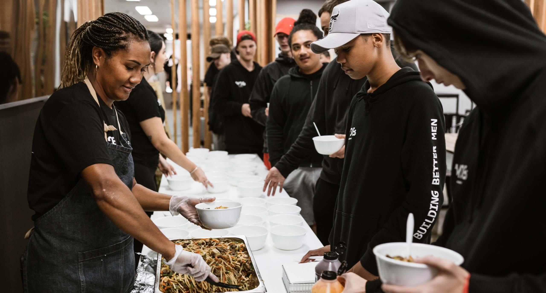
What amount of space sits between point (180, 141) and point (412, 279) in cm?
792

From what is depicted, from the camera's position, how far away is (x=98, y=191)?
4.15 ft

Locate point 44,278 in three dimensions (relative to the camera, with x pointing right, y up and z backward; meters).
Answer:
(-0.75, -0.43, -1.38)

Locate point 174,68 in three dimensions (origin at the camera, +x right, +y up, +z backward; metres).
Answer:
(-1.29, 1.02, -5.51)

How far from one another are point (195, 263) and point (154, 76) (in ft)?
11.0

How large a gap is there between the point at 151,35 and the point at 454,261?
9.08ft

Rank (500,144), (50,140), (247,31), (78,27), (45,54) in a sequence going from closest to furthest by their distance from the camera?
(500,144) < (50,140) < (78,27) < (45,54) < (247,31)

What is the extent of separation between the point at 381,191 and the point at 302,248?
589 mm

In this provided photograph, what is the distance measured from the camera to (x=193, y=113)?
216 inches

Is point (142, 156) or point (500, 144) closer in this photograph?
point (500, 144)

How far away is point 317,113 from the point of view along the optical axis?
2.49 m

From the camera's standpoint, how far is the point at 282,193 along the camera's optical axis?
2709 millimetres

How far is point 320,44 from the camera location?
157cm

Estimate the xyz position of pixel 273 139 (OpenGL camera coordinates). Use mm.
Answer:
(8, 54, -3375)

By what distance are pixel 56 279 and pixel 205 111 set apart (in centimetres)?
430

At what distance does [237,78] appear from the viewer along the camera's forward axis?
445 centimetres

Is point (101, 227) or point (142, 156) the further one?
point (142, 156)

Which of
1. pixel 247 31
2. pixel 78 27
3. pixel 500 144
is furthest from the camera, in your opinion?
pixel 247 31

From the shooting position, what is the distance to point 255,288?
4.42 feet

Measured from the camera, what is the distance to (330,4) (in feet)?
8.38

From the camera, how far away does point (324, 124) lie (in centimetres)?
248

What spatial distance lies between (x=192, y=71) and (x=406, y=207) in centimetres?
448
